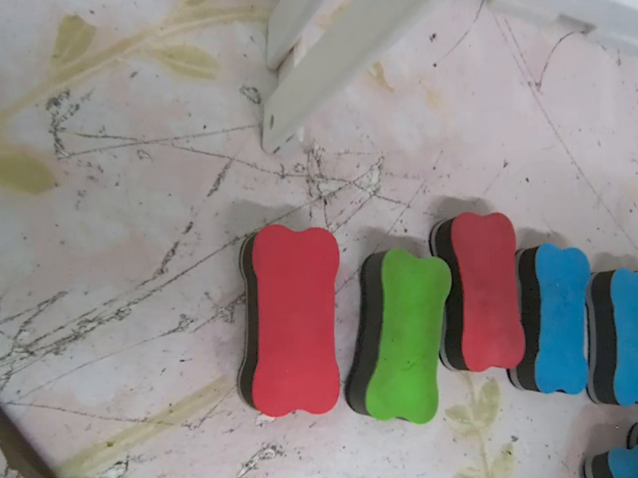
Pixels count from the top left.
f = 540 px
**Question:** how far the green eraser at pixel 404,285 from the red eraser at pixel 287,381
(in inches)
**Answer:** 2.6 in

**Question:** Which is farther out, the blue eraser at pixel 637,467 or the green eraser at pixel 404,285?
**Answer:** The blue eraser

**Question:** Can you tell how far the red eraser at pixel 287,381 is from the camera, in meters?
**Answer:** 0.213 m

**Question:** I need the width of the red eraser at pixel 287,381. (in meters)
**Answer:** 0.035 m

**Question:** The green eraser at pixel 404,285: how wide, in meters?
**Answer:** 0.037 m

